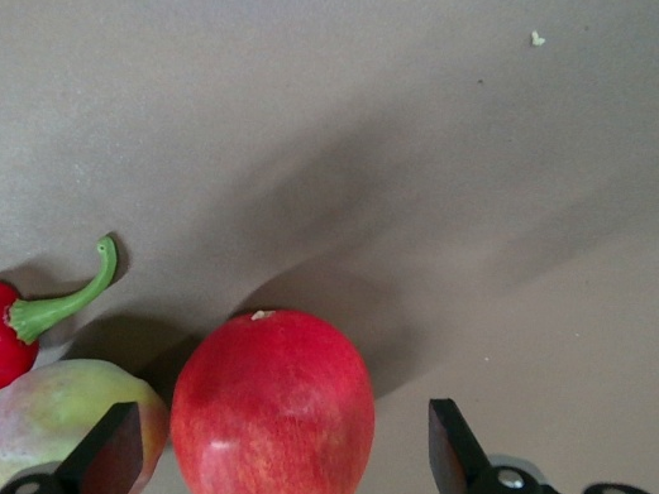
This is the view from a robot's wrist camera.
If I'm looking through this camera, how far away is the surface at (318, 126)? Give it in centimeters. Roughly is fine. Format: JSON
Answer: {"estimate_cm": 18}
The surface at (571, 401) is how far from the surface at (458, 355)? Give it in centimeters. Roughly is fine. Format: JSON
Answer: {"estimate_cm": 6}
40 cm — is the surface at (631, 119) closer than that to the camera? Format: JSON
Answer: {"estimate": true}
